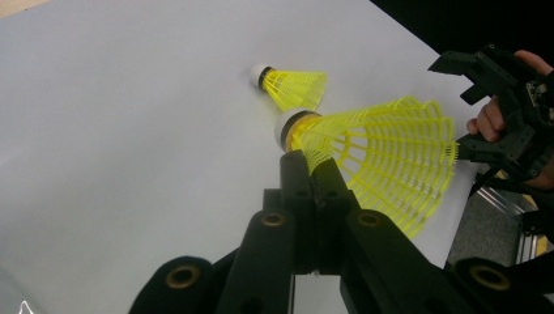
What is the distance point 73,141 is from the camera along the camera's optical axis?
244mm

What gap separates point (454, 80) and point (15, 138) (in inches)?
21.58

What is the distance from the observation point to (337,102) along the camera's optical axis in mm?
357

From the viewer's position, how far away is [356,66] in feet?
1.294

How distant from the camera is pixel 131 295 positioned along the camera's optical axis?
0.696ft

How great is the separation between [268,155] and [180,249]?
0.123 meters

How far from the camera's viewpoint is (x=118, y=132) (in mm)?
259

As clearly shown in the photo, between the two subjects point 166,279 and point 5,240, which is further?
point 5,240

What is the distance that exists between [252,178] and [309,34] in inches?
9.11

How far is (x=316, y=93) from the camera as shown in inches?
12.00

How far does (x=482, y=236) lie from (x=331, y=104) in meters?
1.244

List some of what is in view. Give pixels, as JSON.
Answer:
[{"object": "gripped shuttlecock", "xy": [366, 157]}]

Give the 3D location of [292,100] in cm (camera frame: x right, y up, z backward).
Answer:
(1.4, 5.7, -28.1)

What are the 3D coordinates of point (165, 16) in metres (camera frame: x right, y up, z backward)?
(-0.132, 0.166, -0.331)

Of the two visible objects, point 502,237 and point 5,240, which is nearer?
point 5,240

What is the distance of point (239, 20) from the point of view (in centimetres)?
36.5

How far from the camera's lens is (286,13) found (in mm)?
396

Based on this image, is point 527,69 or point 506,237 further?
point 506,237
